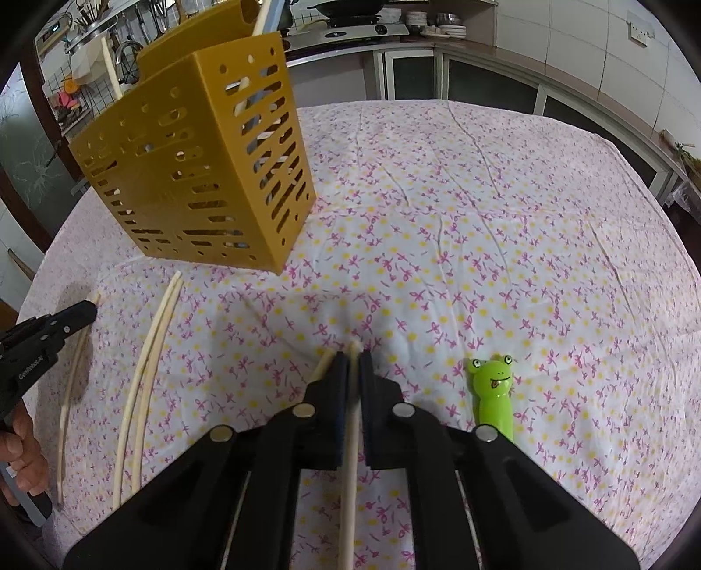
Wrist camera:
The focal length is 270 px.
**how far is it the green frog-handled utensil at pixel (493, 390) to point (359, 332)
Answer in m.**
0.072

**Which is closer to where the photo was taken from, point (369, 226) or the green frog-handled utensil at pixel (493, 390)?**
green frog-handled utensil at pixel (493, 390)

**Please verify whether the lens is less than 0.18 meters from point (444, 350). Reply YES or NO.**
YES

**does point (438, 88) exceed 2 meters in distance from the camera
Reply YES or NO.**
NO

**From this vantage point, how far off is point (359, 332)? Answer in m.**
0.135

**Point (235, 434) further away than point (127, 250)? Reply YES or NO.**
NO

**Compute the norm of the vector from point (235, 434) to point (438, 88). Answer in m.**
1.399

